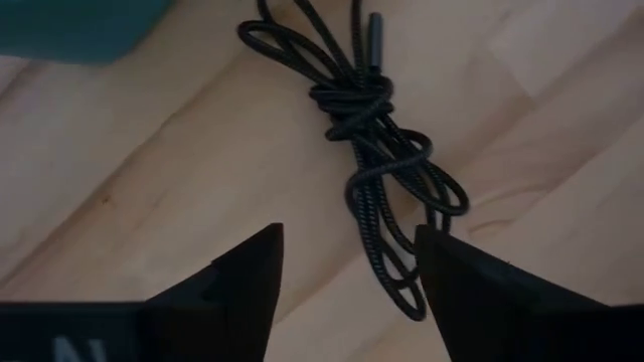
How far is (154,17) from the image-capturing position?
18.2 cm

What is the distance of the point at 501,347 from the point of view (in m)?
0.063

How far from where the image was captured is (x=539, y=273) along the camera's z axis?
20.5 centimetres

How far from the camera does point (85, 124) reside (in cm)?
19.7

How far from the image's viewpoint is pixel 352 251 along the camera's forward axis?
205 mm

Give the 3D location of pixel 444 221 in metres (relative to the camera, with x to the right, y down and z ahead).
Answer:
(0.068, 0.022, 0.185)

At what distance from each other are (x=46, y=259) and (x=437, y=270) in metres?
0.243

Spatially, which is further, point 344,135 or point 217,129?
point 217,129

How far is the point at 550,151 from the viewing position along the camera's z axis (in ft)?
0.640

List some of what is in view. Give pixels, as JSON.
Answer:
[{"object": "black braided USB-C cable", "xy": [372, 131]}]

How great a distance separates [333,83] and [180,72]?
9.4 cm

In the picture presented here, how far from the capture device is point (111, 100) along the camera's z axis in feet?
0.641

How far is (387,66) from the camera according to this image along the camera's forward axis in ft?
0.621

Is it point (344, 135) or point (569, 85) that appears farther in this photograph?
point (569, 85)

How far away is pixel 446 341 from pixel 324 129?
137 mm

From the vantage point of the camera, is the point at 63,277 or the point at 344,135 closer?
the point at 344,135

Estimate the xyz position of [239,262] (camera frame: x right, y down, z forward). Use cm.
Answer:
(-1.9, 1.8, 7.4)

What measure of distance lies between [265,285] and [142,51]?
6.99 inches
